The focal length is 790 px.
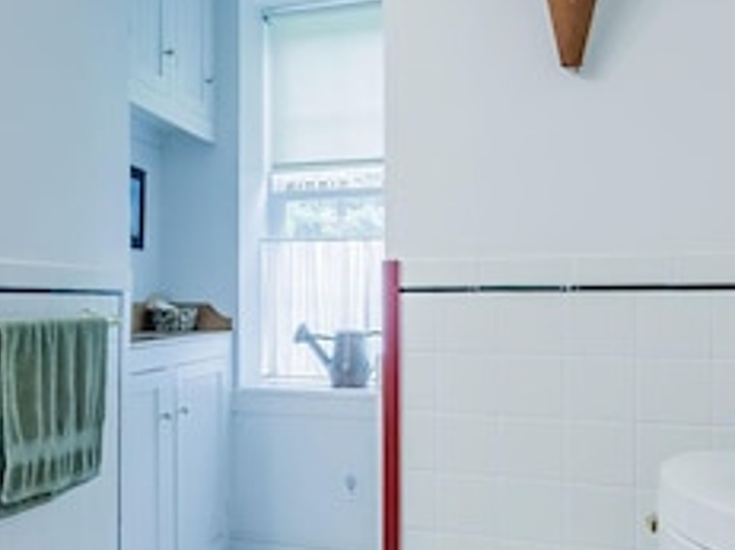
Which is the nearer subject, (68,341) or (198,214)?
(68,341)

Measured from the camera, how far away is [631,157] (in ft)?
4.92

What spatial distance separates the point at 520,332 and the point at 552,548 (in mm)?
386

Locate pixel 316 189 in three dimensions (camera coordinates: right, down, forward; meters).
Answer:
(-0.24, -0.35, 3.24)

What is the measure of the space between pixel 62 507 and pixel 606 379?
3.86 ft

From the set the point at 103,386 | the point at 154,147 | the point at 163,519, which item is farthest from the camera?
the point at 154,147

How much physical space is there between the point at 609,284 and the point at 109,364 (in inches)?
45.7

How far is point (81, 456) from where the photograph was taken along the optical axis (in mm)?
1651

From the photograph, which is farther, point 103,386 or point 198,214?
point 198,214

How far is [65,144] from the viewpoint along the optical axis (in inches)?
70.1

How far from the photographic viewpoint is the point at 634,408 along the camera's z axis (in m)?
1.48

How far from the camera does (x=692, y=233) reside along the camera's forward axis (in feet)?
4.87

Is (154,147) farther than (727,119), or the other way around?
(154,147)

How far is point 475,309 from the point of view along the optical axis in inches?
60.0

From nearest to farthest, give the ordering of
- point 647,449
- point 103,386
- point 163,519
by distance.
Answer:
point 647,449 < point 103,386 < point 163,519

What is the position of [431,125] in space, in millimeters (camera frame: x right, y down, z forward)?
(99, -282, 1550)

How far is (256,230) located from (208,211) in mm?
213

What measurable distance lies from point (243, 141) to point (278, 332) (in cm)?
79

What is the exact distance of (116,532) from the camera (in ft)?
6.45

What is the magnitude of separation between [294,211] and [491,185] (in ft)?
5.96

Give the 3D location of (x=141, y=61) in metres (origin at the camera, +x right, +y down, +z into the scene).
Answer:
(-0.74, -0.69, 2.45)

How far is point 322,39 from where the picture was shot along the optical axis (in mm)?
3260

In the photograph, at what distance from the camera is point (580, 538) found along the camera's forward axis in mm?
1478
